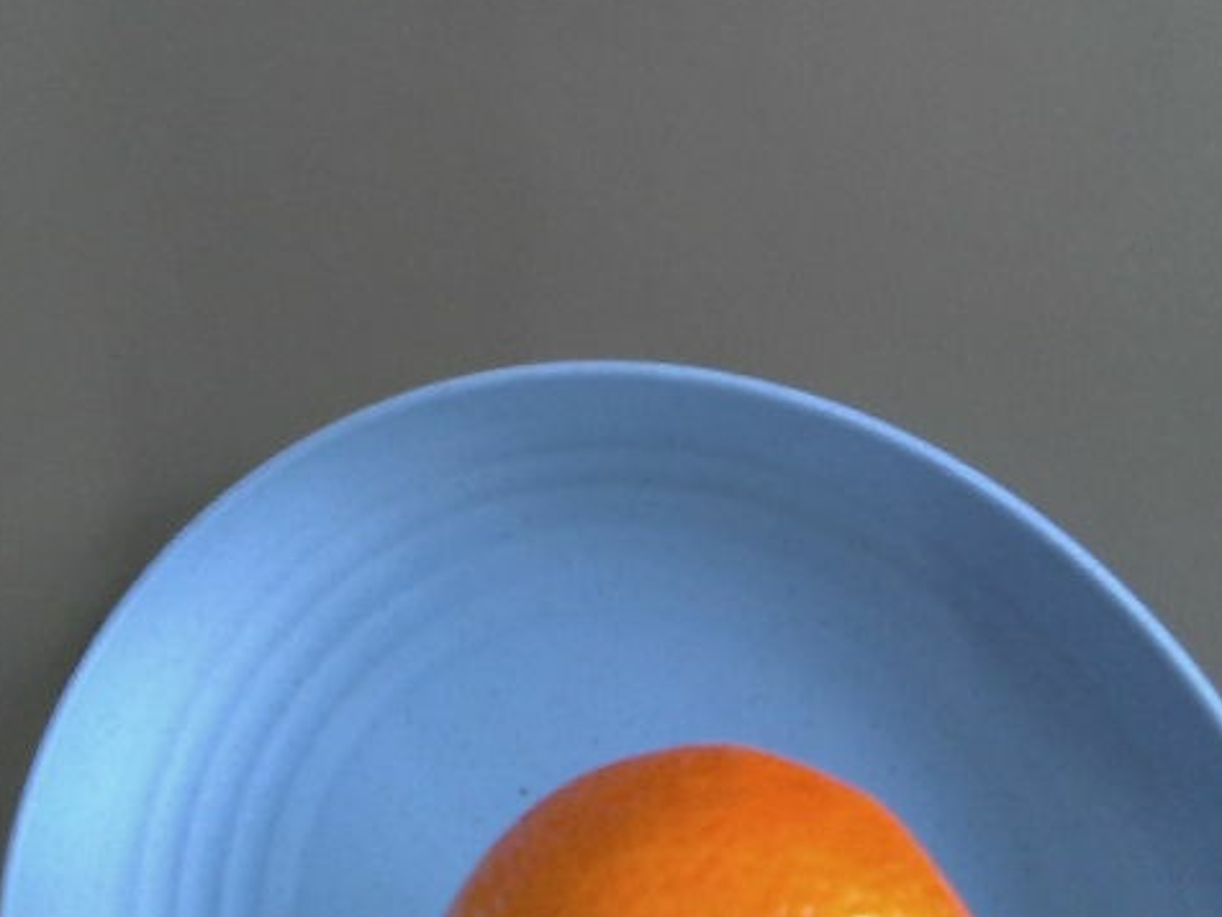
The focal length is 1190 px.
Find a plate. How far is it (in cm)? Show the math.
Location: (545, 592)
Endpoints: (86, 657), (1189, 657)
Size in pixels = 1189 - 86 = 1103 px
Actual size ~ 18.8 cm
Distance from the camera = focal length * actual size / size in pixels = 1190 * 18.8 / 1103 = 20.3 cm
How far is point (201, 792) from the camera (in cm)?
22.4
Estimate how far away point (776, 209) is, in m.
0.226
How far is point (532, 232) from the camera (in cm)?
23.6
